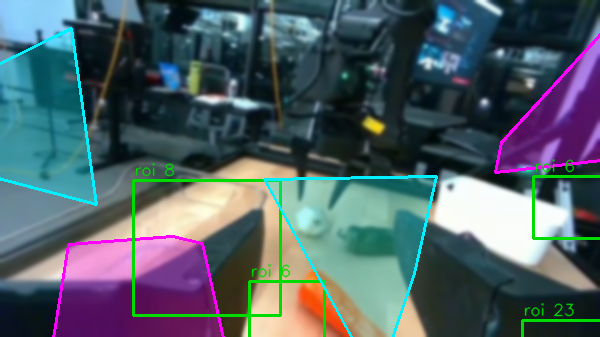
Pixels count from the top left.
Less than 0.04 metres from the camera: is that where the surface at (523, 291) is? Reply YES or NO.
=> NO
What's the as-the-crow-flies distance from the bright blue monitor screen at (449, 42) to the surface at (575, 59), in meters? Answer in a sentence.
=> Taking depth into account, the bright blue monitor screen at (449, 42) and the surface at (575, 59) are 2.58 metres apart.
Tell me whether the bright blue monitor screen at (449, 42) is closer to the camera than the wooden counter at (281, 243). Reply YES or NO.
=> NO
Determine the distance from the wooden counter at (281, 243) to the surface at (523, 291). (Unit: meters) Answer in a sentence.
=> Measured in 3D, the distance from the wooden counter at (281, 243) to the surface at (523, 291) is 0.42 metres.
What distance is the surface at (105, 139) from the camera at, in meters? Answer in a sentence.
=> In this image, the depth of the surface at (105, 139) is roughly 3.04 metres.
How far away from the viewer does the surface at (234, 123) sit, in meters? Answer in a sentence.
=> Relative to the camera, the surface at (234, 123) sits at a depth of 3.08 metres.
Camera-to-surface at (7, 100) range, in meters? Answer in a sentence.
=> From the viewpoint of this photo, the surface at (7, 100) is 3.12 metres away.
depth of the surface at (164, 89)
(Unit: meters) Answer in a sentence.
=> The z-distance from the camera to the surface at (164, 89) is 2.26 metres.
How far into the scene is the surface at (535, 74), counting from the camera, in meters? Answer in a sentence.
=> From where the picture was taken, the surface at (535, 74) is about 3.00 metres away.
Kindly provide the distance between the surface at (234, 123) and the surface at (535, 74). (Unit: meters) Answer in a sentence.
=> Measured in 3D, the distance from the surface at (234, 123) to the surface at (535, 74) is 3.06 metres.
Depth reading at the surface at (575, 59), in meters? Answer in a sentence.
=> The camera sees the surface at (575, 59) at a depth of 2.85 metres.
